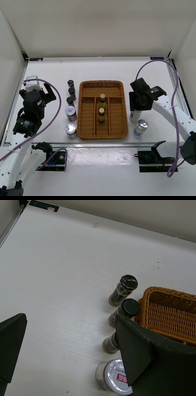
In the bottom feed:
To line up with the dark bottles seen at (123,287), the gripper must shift right.
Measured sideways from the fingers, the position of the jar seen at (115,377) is 0.08 meters to the right.
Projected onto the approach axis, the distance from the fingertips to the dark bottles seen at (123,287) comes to 0.17 meters.
